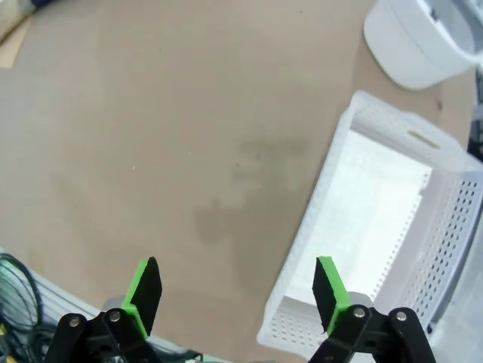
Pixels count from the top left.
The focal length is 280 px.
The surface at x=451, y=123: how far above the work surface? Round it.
It's 0 cm up.
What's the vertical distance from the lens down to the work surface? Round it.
It's 33 cm up.
